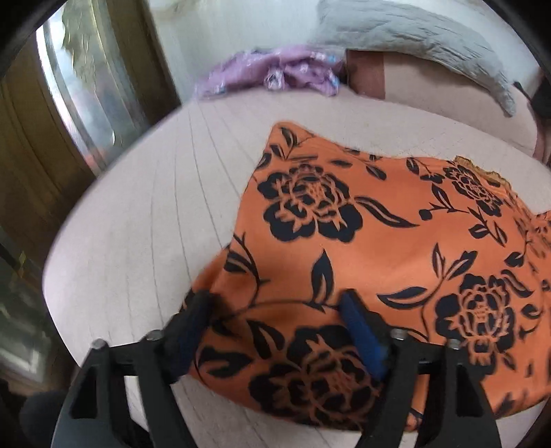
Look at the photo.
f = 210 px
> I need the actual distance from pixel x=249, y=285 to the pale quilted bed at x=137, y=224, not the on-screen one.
Approximately 13.2cm.
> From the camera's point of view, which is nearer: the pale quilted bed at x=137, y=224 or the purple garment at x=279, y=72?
The pale quilted bed, it seems.
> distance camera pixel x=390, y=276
Maybe 11.5cm.
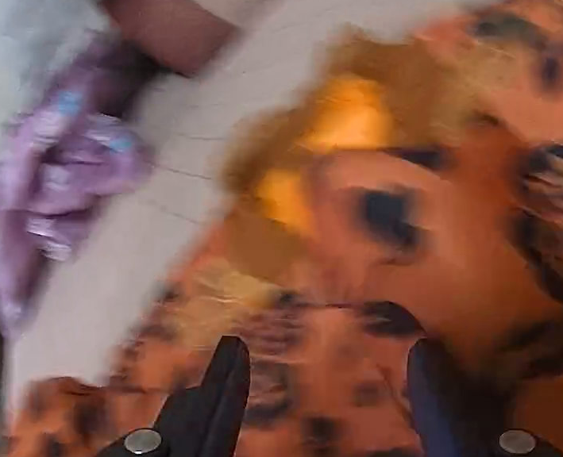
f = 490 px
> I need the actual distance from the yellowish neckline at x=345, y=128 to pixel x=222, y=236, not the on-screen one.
Approximately 9.1cm.
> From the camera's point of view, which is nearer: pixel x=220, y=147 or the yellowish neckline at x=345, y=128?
The yellowish neckline at x=345, y=128, it seems.
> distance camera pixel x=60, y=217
Maybe 48.3cm.
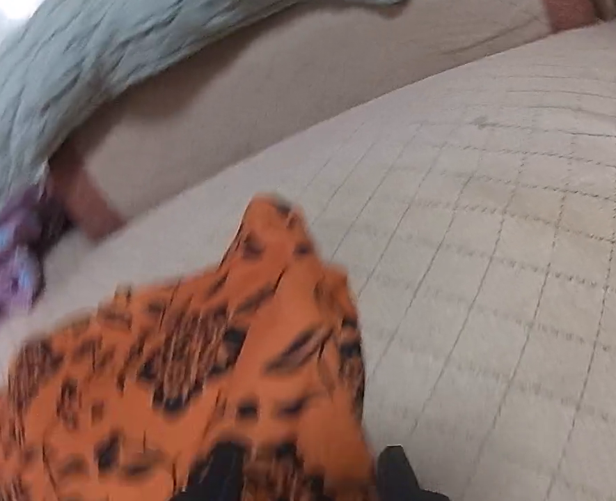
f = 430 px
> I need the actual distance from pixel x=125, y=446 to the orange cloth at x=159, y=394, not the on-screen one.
Approximately 3.8cm.
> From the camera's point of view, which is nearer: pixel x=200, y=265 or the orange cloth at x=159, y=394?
The orange cloth at x=159, y=394, it seems.
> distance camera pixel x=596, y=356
Maybe 15.9cm.
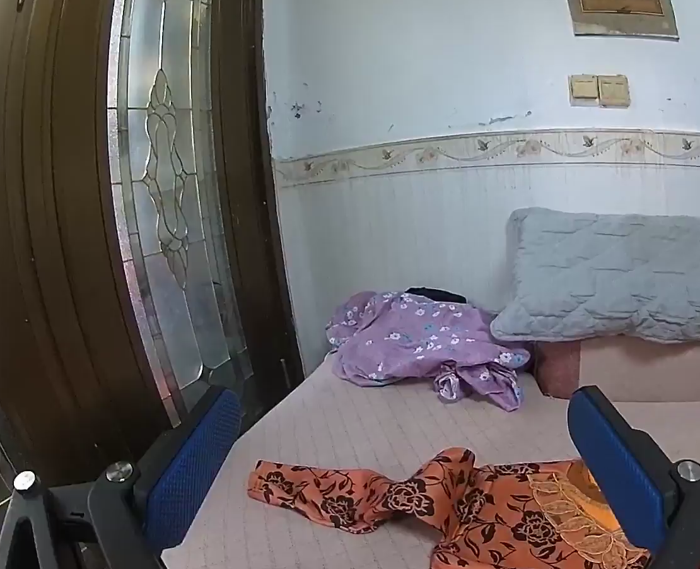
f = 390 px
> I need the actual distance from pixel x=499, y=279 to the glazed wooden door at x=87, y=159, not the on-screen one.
Approximately 115.4cm.
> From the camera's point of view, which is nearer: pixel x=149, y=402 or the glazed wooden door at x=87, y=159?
The glazed wooden door at x=87, y=159, it seems.
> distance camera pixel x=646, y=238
Maybe 68.5cm.
